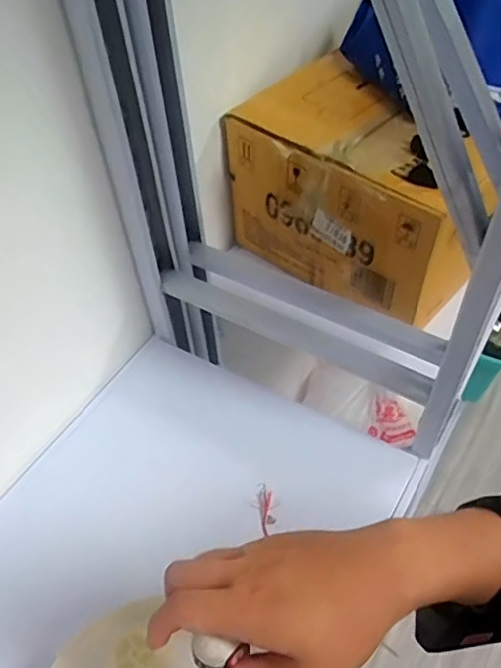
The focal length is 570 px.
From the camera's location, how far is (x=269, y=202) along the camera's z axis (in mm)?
819

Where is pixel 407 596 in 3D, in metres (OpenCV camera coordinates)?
(0.089, 0.150, 0.309)

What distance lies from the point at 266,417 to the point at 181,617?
43.9 cm

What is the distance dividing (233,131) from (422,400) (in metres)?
0.430

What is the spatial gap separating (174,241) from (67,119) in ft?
0.630

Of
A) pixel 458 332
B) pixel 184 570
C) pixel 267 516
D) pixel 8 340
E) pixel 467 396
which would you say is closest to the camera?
pixel 184 570

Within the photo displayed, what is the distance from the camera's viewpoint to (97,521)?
0.729 meters

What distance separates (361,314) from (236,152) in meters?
0.292

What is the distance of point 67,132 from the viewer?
599 millimetres

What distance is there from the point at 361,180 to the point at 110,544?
1.774ft

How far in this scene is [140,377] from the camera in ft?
2.570

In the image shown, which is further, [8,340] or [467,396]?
[467,396]

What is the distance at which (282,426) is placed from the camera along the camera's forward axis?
0.745 metres

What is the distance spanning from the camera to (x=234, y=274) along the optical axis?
0.783 metres

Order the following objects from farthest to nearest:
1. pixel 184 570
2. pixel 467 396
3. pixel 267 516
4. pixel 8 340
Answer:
pixel 467 396 > pixel 8 340 > pixel 267 516 > pixel 184 570

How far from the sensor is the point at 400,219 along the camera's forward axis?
2.209ft

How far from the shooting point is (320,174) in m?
0.719

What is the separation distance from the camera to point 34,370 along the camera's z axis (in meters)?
0.720

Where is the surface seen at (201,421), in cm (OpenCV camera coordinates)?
(-6.5, 11.9, 76.7)

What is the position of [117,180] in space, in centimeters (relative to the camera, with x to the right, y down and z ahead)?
(-14.0, -16.1, 64.7)

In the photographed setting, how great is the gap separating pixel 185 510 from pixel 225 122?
0.512 metres

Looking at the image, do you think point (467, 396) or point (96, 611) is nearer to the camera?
point (96, 611)

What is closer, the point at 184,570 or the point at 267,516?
the point at 184,570
